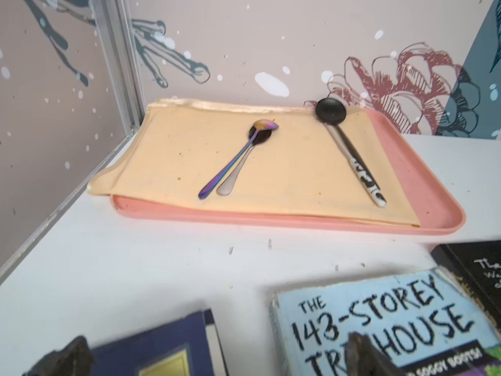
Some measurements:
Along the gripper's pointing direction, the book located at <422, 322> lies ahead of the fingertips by 5.7 cm.
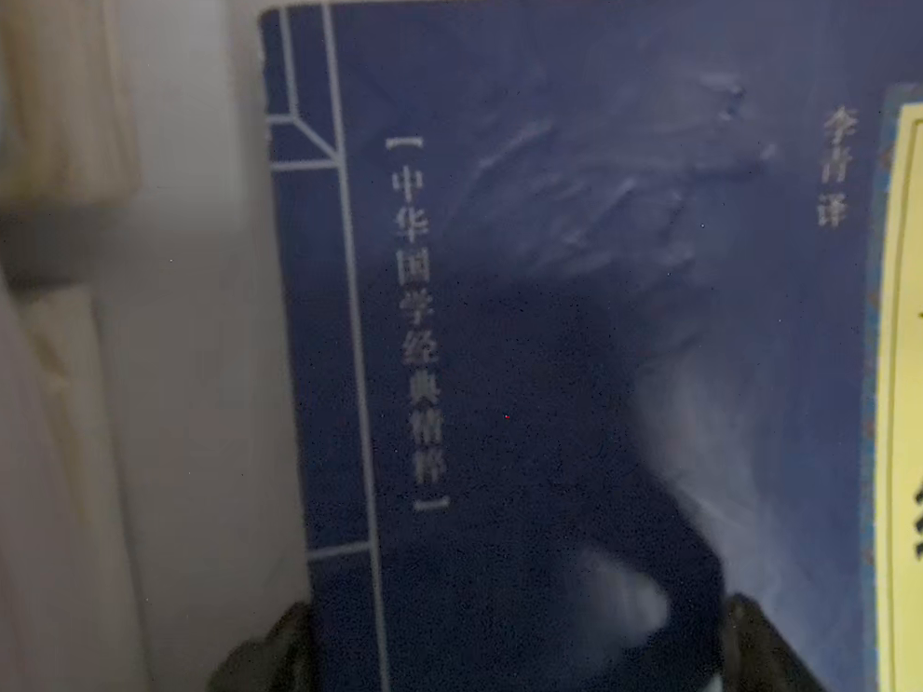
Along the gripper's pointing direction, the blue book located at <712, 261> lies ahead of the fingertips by 1.8 cm.
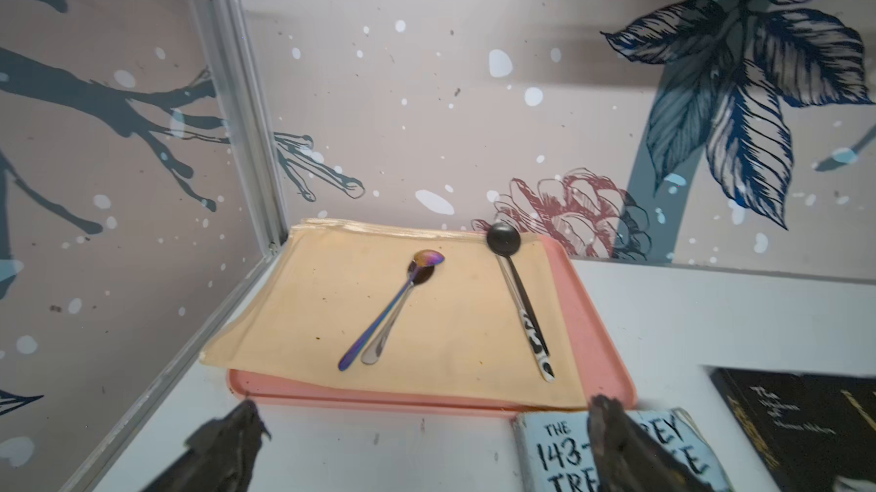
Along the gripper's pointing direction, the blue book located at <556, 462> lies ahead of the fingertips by 8.5 cm.
